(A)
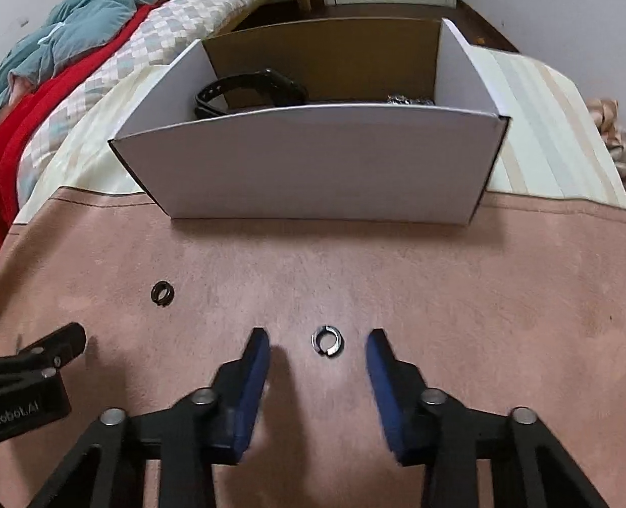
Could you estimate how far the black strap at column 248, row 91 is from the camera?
about 21.5 cm

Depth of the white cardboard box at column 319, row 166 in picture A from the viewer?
about 12.9 cm

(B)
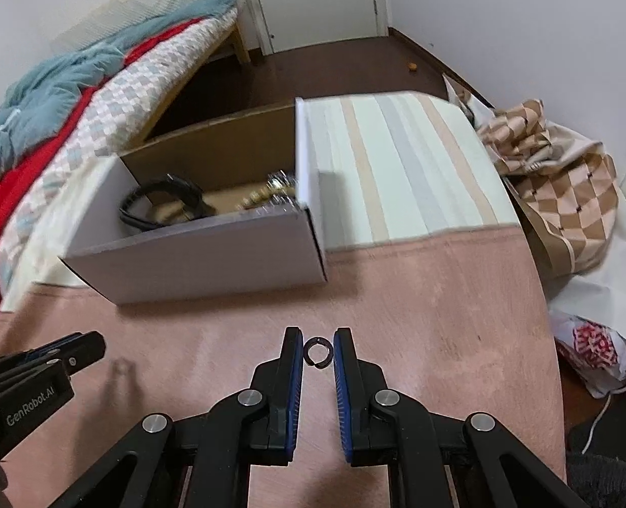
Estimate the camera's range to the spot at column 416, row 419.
about 6.3 cm

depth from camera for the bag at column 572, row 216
about 44.3 cm

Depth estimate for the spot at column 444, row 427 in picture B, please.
about 6.4 cm

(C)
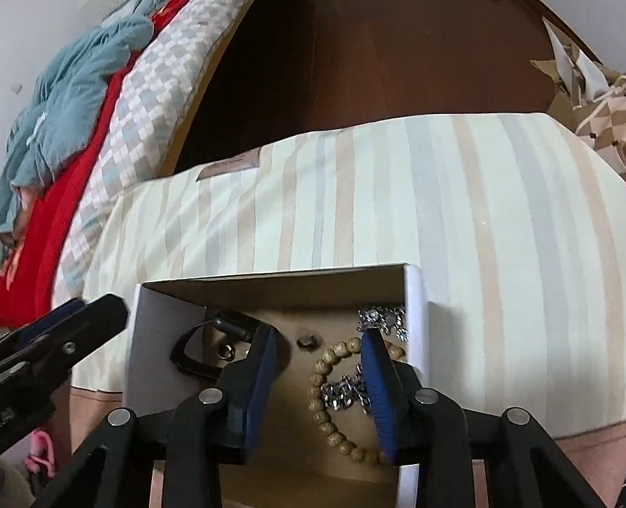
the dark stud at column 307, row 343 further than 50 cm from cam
no

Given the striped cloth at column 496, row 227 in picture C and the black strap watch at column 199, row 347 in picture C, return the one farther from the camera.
the black strap watch

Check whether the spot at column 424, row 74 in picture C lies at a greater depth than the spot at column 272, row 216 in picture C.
yes

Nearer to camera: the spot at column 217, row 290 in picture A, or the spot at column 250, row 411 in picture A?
the spot at column 250, row 411 in picture A

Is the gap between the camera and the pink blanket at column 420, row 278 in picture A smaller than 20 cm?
yes

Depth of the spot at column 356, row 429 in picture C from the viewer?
about 16.4 cm

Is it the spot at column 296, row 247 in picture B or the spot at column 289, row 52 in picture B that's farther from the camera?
the spot at column 289, row 52 in picture B

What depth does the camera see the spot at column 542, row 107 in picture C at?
about 61.6 cm

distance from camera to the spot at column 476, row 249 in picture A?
about 14.0 cm

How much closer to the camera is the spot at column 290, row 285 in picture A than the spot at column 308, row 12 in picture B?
152.0 cm

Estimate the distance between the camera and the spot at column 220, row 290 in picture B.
about 20.0 cm

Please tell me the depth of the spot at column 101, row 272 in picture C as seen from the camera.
about 33.4 cm

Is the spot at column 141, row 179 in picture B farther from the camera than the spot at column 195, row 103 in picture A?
yes

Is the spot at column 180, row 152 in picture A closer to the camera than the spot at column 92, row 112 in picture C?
yes

